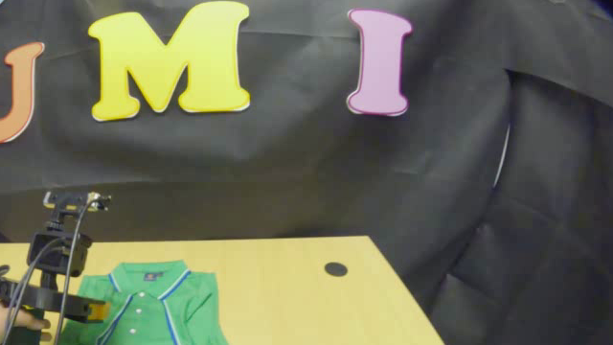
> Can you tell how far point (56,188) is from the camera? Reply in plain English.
The image puts point (56,188) at a depth of 582 mm.
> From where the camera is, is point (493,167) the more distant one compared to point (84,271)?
Yes.
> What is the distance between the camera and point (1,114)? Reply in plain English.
Point (1,114) is at a depth of 486 mm.
